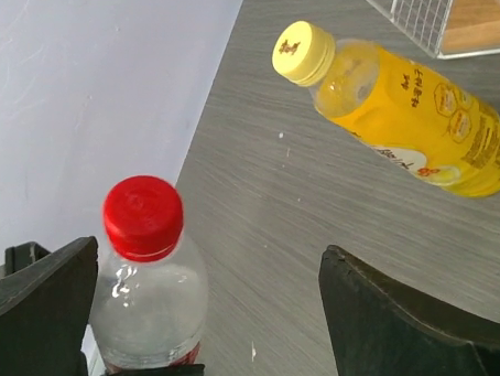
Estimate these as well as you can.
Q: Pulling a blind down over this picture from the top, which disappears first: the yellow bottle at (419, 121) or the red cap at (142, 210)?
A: The yellow bottle.
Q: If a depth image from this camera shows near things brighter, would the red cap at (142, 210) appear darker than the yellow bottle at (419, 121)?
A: No.
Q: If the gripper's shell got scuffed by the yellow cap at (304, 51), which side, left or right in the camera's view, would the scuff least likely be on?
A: Left.
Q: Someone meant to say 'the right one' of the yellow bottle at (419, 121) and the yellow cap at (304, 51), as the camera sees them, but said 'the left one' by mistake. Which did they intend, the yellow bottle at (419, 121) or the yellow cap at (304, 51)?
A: The yellow bottle.
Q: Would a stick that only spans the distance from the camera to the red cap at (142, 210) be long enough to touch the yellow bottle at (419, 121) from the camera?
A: No.
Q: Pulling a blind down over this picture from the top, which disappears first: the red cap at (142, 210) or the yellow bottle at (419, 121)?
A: The yellow bottle.
